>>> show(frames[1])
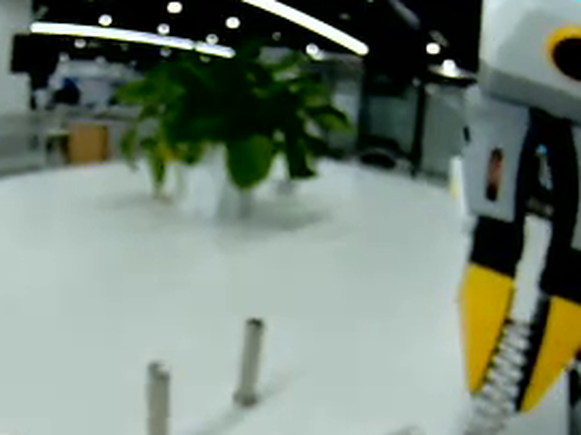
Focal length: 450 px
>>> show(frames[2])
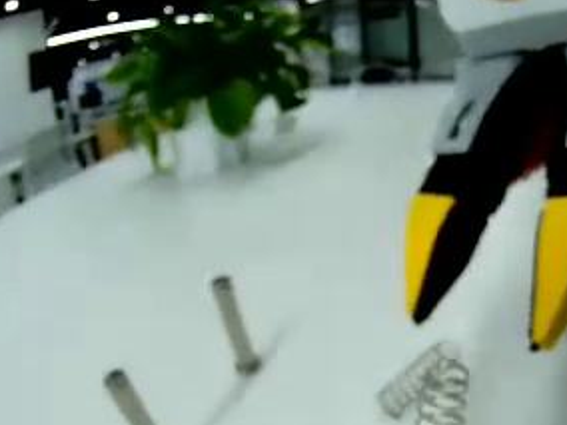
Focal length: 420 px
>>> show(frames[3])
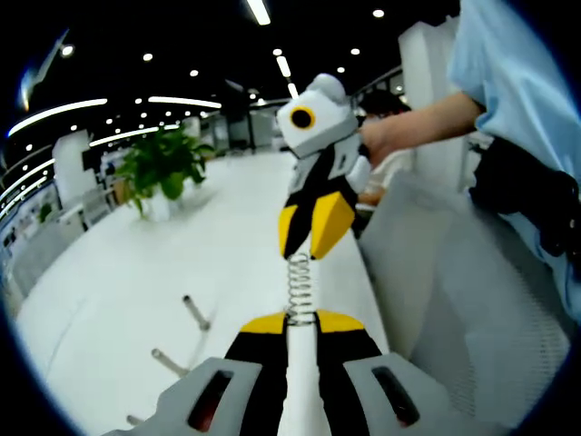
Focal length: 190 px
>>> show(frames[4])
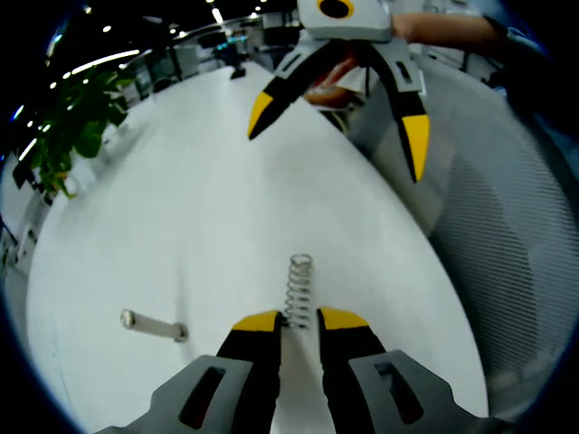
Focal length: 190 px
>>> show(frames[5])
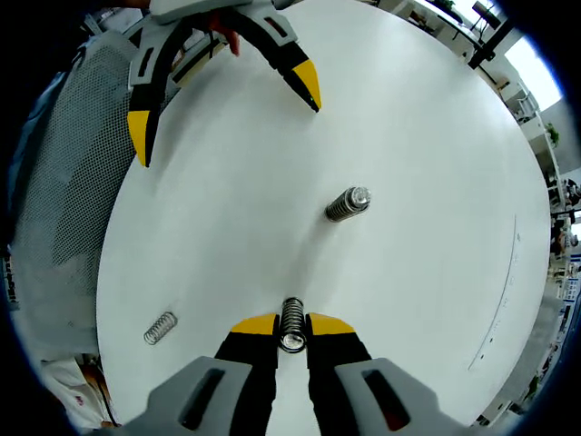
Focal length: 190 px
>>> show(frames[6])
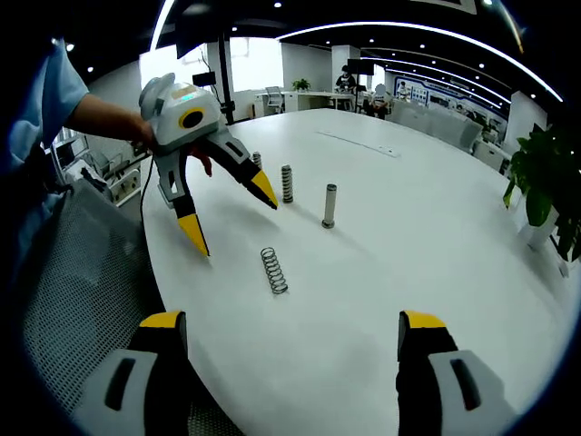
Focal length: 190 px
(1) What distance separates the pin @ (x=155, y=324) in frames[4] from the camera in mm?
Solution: 83 mm.
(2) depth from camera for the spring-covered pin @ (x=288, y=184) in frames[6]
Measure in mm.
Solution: 272 mm.
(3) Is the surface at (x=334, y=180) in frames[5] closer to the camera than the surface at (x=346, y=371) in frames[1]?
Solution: Yes.
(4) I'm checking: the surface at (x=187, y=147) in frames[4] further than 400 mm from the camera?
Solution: No.
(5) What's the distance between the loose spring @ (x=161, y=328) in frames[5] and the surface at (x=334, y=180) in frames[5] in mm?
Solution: 210 mm.
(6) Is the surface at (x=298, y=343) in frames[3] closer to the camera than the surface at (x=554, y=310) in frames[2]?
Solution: No.
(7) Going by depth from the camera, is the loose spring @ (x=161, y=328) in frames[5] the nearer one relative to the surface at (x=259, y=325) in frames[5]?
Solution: No.
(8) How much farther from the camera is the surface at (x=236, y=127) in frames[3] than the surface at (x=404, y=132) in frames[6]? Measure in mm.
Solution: 4038 mm.
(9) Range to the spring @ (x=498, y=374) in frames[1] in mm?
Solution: 160 mm.
